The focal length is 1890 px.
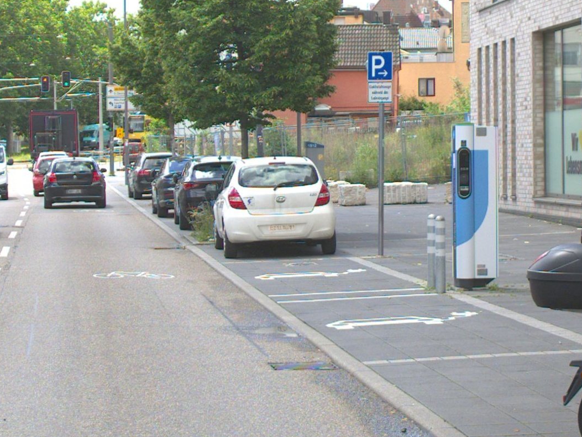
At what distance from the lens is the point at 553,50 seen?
3705cm

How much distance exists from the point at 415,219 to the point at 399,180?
17.4 meters

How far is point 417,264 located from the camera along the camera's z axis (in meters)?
25.4

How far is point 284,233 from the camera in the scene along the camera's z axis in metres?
28.1

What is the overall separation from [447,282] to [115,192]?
3105 cm

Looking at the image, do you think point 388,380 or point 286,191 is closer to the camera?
point 388,380

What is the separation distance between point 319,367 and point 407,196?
3225cm

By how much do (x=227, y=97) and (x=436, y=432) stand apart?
22331mm

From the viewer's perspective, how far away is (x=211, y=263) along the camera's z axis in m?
27.8

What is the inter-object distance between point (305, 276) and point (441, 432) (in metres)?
13.3

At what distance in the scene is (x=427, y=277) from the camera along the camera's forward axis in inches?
917

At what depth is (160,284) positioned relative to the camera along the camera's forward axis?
23345mm

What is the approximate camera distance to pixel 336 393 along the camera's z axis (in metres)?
12.9

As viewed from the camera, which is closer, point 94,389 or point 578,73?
point 94,389

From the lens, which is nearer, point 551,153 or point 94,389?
point 94,389

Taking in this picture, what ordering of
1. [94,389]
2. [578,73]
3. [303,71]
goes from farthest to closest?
1. [578,73]
2. [303,71]
3. [94,389]

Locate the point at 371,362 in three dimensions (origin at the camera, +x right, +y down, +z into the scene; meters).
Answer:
(0.62, 1.10, 14.63)

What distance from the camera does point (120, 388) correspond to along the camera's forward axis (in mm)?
13022

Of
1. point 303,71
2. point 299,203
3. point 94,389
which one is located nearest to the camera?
point 94,389

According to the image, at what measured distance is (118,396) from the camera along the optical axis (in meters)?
12.7

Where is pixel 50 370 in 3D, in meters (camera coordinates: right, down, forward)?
(-1.79, 1.12, 14.05)

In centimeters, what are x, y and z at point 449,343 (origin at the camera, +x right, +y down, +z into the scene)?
(131, 103, 1573)

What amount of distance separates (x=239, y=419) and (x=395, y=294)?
30.3 ft
